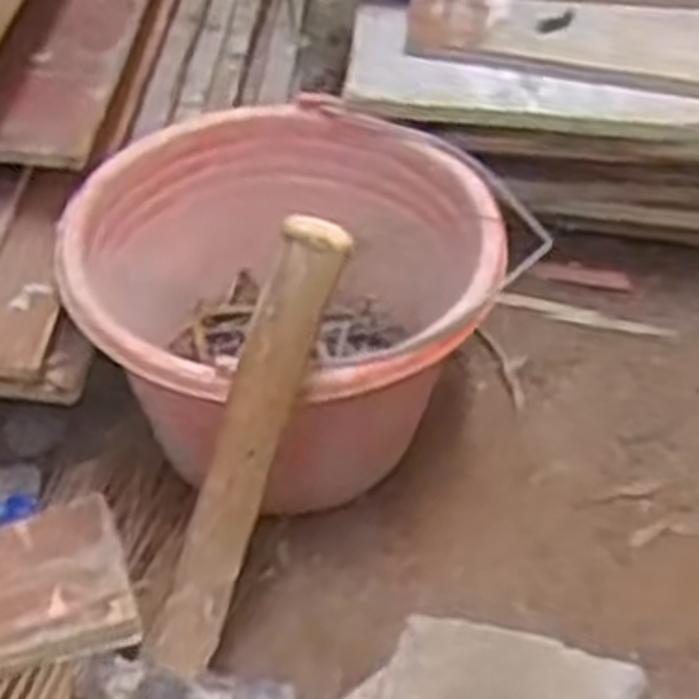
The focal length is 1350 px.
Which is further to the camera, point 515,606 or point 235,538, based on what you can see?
point 515,606

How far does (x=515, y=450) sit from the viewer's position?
88.9cm

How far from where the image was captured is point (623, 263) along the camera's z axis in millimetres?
998

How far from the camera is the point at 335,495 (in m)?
0.856

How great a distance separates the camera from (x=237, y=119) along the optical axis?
87.2 centimetres

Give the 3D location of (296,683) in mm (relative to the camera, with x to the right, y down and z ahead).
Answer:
(-29, 185, 769)

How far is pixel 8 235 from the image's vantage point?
82.0cm

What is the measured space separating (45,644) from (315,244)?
27.8 cm

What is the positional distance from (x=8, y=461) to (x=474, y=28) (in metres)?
0.428

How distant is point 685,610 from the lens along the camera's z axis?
2.709ft

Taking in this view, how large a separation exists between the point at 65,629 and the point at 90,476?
0.441ft

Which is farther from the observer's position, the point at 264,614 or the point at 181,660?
the point at 264,614

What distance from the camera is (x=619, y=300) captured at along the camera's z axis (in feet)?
3.275

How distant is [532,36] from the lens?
91.3cm

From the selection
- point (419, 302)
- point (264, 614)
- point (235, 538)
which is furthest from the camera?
point (419, 302)

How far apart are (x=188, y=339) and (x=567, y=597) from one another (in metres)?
0.294

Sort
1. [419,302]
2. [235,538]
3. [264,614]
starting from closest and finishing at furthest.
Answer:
[235,538] → [264,614] → [419,302]

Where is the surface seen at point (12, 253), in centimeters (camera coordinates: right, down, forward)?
(-20.3, -5.8, 81.6)

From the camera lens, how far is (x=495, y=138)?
0.885 m

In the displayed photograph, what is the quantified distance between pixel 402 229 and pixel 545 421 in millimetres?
165

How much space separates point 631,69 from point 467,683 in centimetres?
44.1

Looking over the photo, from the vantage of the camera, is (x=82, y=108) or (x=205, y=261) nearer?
(x=82, y=108)

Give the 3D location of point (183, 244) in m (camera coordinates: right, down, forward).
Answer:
(-0.111, -0.070, 0.904)
